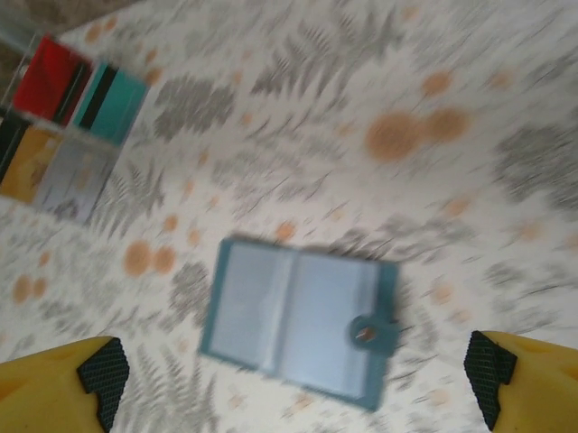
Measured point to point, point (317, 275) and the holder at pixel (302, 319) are 36 mm apart.
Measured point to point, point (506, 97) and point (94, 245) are 447 mm apart.
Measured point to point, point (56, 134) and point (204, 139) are 182 mm apart.
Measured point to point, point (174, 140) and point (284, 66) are 151 mm apart.
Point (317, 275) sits 280 mm from the camera.
